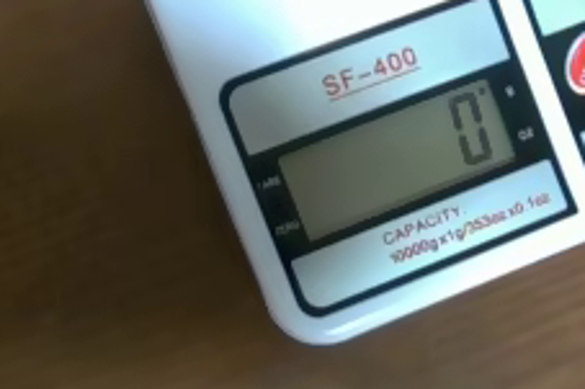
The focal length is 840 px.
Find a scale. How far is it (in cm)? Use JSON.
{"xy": [498, 29], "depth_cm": 19.0}
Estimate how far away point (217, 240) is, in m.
0.20
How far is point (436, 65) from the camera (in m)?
0.19
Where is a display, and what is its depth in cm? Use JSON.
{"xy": [439, 142], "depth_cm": 18.8}
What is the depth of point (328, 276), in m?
0.18
